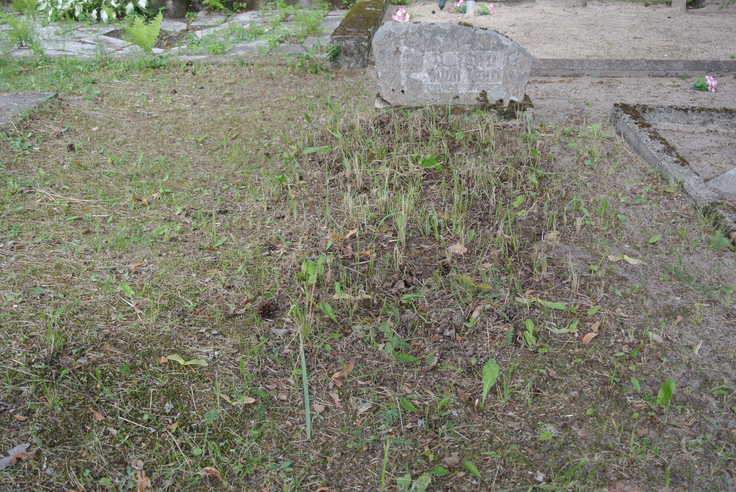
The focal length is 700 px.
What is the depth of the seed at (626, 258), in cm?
220.0
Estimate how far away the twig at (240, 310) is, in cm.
191.4
